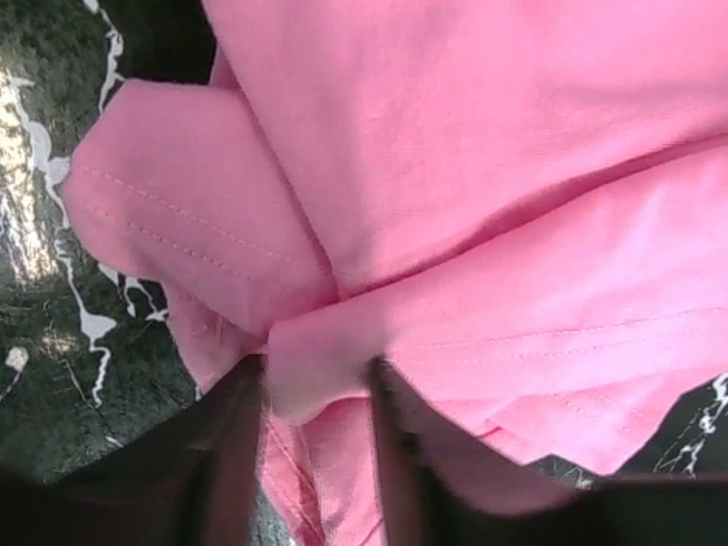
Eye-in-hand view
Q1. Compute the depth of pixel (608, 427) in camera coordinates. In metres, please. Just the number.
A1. 0.184

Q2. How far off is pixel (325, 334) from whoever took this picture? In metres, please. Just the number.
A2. 0.136

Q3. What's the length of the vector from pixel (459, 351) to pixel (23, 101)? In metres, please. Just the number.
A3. 0.110

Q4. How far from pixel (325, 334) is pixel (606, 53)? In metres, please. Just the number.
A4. 0.086

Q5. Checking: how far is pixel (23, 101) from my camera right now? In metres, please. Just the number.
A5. 0.118

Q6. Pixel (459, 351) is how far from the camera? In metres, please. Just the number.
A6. 0.148

